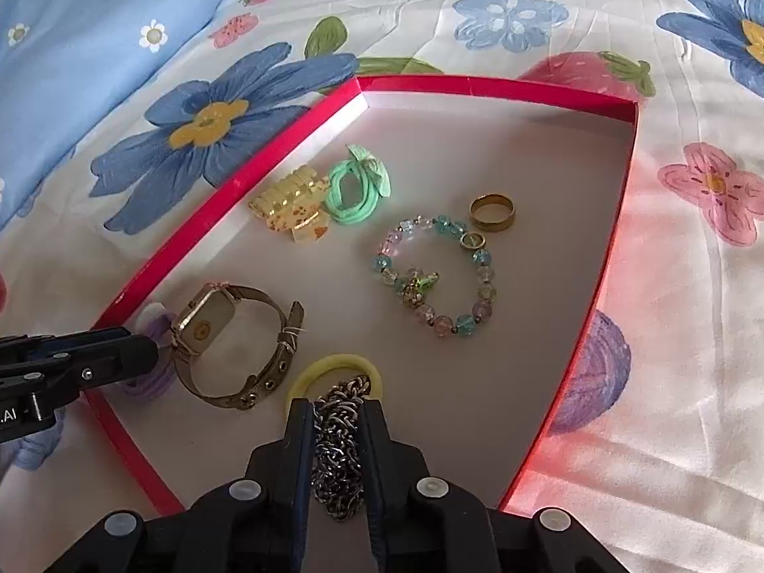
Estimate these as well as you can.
Input: Suppose the fingers open to 0.02m. Is the yellow clip narrow enough to slip between them? Yes or no?
Output: no
Input: For reaching the gold watch, does the yellow clip go up or down in the picture?
Output: down
